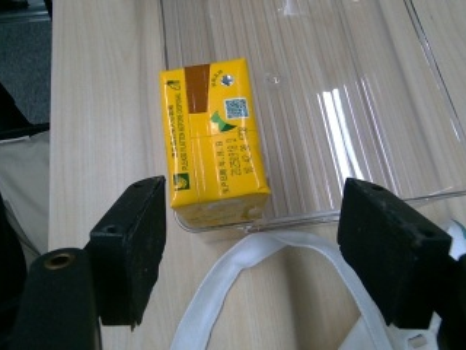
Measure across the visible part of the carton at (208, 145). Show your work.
Real span ≈ 3.8 cm
Endpoints: (167, 152), (257, 138)
Span in the image = √((257 - 167)² + (152 - 138)²) = 91 px
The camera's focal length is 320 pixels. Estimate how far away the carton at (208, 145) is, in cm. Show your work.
Depth = focal length × real span / span in the image = 320 × 3.8 / 91 = 13.4 cm
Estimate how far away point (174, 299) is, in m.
0.219
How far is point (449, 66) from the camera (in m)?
0.268
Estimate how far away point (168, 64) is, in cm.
27.8
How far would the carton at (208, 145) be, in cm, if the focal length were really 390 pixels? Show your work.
Depth = focal length × real span / span in the image = 390 × 3.8 / 91 = 16.3 cm
